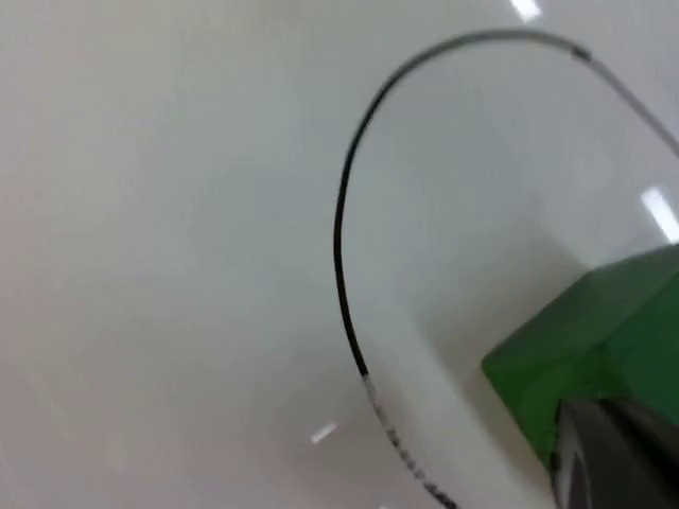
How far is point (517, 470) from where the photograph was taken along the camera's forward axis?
17.6 centimetres

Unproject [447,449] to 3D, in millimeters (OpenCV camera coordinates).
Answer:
(27, 48, 173)

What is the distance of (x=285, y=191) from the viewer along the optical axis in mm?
177

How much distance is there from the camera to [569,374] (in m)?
0.140

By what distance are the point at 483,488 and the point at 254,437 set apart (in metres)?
0.062

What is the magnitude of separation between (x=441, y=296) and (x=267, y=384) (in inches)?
2.15

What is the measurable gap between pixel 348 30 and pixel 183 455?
0.128 metres

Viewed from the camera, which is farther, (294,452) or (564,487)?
(294,452)

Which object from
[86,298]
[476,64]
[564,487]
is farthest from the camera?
[476,64]

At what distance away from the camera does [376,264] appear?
0.179 meters

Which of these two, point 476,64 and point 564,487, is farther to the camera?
point 476,64

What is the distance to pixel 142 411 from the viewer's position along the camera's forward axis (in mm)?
154

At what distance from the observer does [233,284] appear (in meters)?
0.167

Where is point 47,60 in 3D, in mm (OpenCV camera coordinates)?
(-75, -52, 166)

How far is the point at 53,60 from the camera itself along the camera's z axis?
0.167 meters

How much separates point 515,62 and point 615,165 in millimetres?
47

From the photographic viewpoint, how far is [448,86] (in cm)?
20.0

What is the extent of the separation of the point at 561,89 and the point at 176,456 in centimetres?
16.1

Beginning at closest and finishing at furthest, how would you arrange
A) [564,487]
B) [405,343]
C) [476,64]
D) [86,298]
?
[564,487] → [86,298] → [405,343] → [476,64]

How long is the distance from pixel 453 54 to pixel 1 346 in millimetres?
150

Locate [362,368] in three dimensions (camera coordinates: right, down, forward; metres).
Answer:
(0.005, 0.027, 0.171)

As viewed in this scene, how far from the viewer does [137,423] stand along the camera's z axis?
0.154 meters

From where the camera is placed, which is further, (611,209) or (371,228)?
(611,209)
